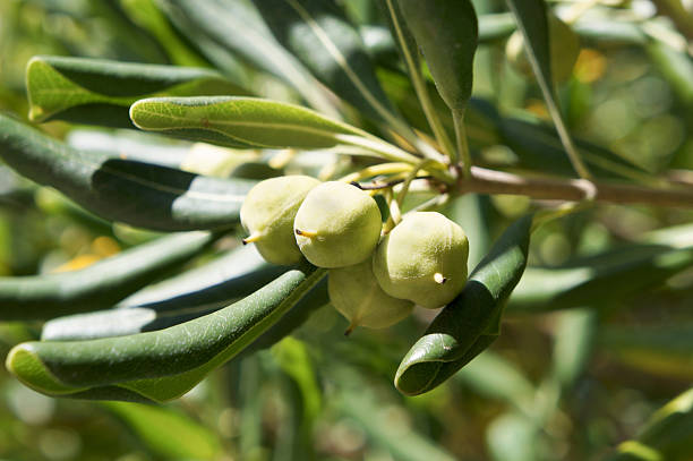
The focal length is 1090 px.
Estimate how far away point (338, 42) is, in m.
0.196
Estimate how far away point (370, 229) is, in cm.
15.3
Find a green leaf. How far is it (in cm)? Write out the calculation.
Position in the image: (160, 349)
Opposite edges: (28, 385), (323, 274)
Span in pixels = sqrt((323 - 28)^2 + (385 - 274)^2) = 315 px
Actual span ≈ 4.1 cm
Depth = focal length * actual span / span in pixels = 1090 * 4.1 / 315 = 14.2 cm
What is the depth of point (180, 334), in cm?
14.4
